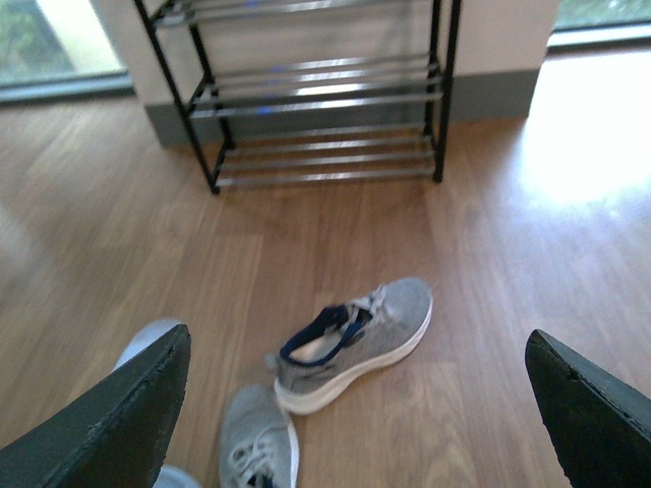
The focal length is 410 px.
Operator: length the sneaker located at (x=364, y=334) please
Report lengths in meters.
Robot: 0.263
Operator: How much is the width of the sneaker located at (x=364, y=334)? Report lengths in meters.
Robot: 0.102
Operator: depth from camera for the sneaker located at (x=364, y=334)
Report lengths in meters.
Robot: 0.552
